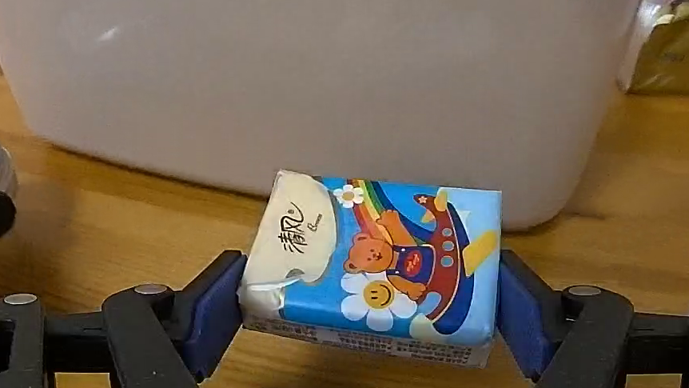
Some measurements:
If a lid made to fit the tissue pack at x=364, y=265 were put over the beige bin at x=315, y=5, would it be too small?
yes
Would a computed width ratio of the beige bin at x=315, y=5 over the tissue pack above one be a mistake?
no
